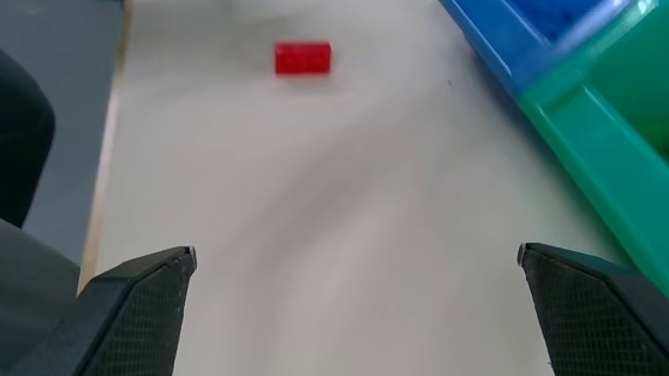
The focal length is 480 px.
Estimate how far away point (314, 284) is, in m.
0.186
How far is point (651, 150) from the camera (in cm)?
18.0
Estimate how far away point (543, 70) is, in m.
0.213
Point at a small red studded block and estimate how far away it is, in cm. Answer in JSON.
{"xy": [294, 58], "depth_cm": 25.4}
